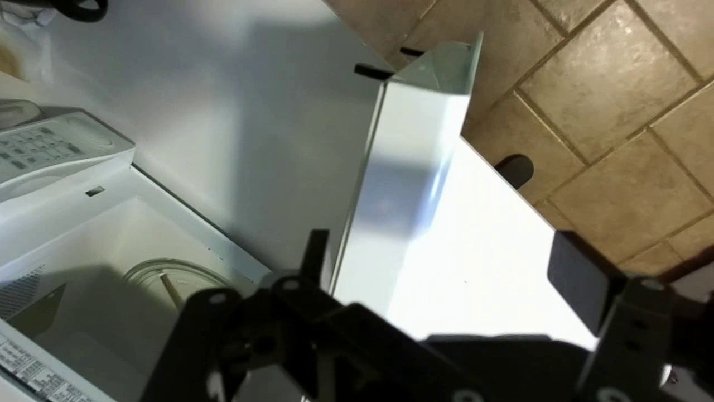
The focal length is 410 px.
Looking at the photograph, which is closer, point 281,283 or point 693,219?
point 281,283

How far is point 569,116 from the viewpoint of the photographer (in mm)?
1104

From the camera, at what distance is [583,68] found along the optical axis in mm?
1049

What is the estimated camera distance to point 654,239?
117.5cm

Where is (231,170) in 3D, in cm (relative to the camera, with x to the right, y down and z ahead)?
(-17.4, -4.3, 55.3)

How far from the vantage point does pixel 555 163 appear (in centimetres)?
116.5

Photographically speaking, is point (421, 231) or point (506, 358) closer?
point (506, 358)

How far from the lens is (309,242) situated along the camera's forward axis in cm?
14.4

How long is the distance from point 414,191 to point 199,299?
10.5cm

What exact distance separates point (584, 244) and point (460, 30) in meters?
1.076

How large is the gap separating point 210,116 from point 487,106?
0.845m

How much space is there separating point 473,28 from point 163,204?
88.8 centimetres

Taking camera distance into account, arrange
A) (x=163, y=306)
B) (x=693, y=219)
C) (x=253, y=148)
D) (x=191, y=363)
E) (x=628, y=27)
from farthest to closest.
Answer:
(x=693, y=219), (x=628, y=27), (x=163, y=306), (x=253, y=148), (x=191, y=363)

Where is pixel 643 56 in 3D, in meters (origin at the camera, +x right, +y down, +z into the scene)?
(0.693, -0.358, 1.003)

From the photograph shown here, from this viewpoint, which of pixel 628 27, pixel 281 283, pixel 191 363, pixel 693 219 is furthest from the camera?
pixel 693 219

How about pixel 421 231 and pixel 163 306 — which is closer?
pixel 421 231

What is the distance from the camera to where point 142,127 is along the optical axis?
0.564 m

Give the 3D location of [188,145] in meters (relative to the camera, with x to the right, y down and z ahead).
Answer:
(-0.232, -0.077, 0.555)

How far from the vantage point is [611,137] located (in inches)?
43.26

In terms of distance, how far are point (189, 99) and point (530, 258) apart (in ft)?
1.523

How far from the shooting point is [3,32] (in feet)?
1.853

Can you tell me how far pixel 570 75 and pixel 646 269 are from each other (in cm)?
63.0

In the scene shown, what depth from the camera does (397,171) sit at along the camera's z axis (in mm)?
180
